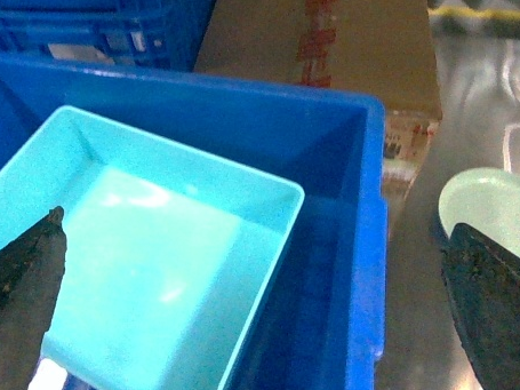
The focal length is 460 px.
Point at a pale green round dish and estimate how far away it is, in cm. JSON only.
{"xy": [504, 219], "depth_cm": 72.9}
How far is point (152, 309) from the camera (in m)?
0.49
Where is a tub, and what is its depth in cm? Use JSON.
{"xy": [126, 244], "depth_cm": 54.6}
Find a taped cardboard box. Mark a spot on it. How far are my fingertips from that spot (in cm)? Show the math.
Where the fingertips would meet: at (253, 231), depth ≈ 10.1 cm
Taped cardboard box: at (330, 20), depth ≈ 80.5 cm
Forward = object depth - fingertip depth = 80.5 - 10.1 = 70.4 cm
Right of the fingertips ≈ 19.8 cm
Down from the fingertips ≈ -21.2 cm
Total distance = √(forward² + right² + down²) = √(70.4² + 19.8² + (-21.2)²) = 76.1 cm
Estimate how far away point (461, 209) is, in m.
0.74
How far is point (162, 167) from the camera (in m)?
0.55
